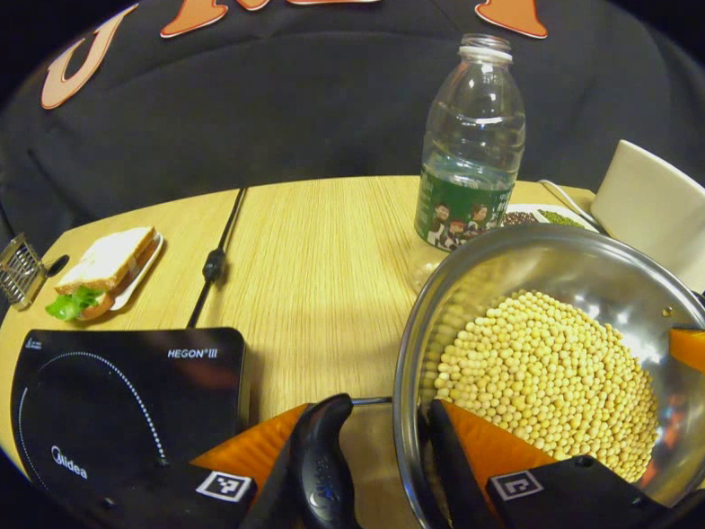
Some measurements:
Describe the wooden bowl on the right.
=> The bowl on the right is not wooden; it is shiny metal.
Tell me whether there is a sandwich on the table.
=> Yes, there is a sandwich on the left side of the table.
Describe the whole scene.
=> A light wooden table stands in front of a dark cloth backdrop with orange cutout shapes on it. On the table are various food and kitchen items, some at the back and some close to the camera. Black and orange gripper fingers reach in from the bottom and right edges.
checking depth order, pixel (x=242, y=406) or the wooden worktop located at (x=323, y=256) nearer the camera? Reply in plain English.
=> The closer one is pixel (x=242, y=406).
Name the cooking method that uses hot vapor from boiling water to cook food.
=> Steaming.
